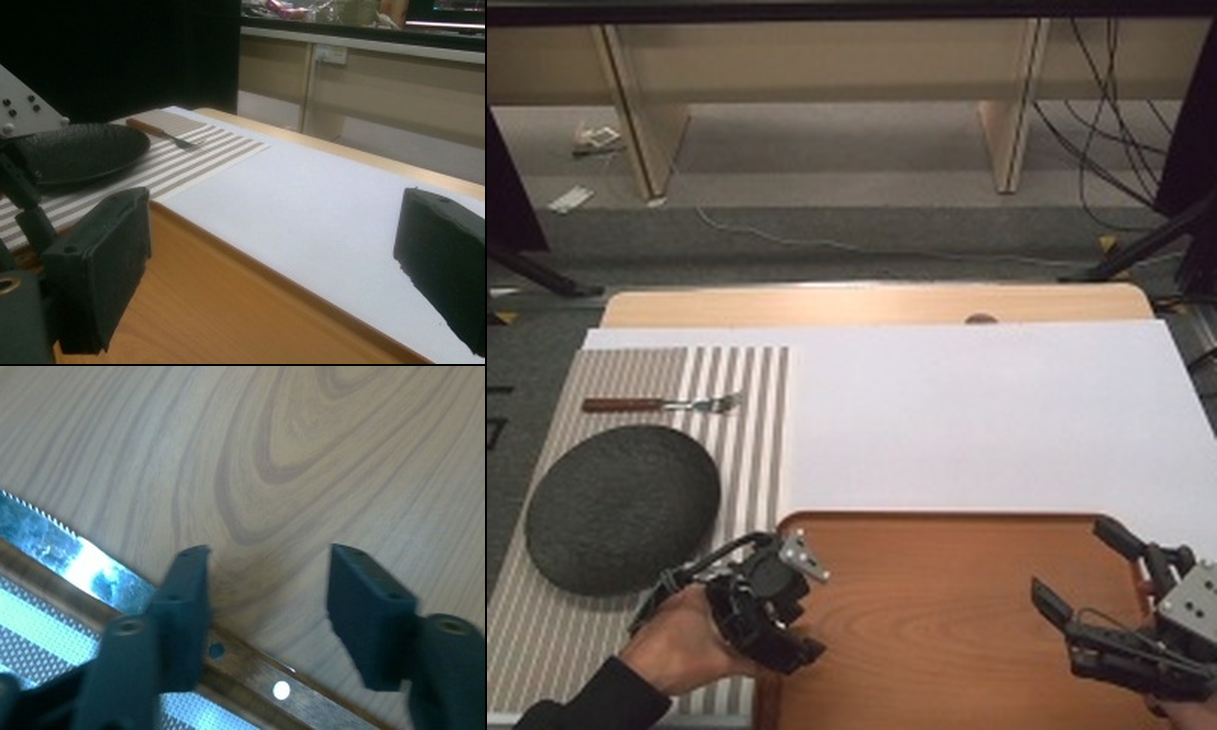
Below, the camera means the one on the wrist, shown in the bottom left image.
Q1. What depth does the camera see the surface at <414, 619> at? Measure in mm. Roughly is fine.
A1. Around 71 mm

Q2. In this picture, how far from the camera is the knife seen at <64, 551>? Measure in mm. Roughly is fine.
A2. Around 117 mm

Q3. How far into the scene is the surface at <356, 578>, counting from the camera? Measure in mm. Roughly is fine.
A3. Around 82 mm

